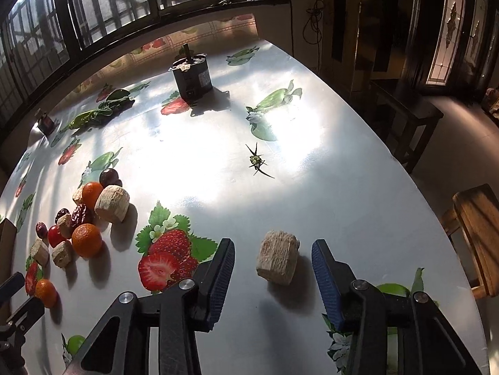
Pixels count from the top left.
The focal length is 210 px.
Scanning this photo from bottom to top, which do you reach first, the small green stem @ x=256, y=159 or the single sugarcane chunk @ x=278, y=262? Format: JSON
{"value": "the single sugarcane chunk"}
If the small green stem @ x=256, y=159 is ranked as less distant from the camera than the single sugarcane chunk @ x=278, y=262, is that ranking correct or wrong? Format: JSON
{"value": "wrong"}
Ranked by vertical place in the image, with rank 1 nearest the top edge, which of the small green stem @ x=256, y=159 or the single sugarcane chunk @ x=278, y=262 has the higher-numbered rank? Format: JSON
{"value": "the single sugarcane chunk"}
